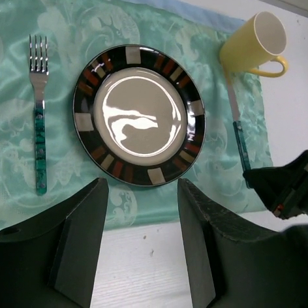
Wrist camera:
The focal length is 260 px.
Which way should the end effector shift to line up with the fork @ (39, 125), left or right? left
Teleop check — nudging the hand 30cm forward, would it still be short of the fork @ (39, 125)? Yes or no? No
